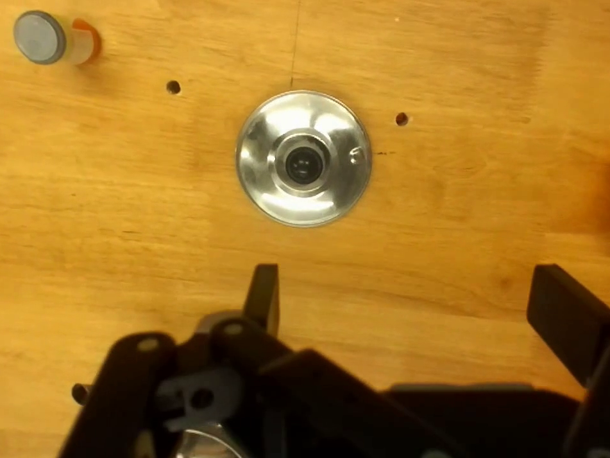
[request] In this image, is the silver lid narrower than 2 in?
[reply] No.
[request] Depth of the silver lid from the viewer (inches)? Round it. Just the number.
[reply] 12
[request] What's the distance from my viewpoint to the small grey-capped bottle (inches)? Round it. Just the number.
[reply] 11
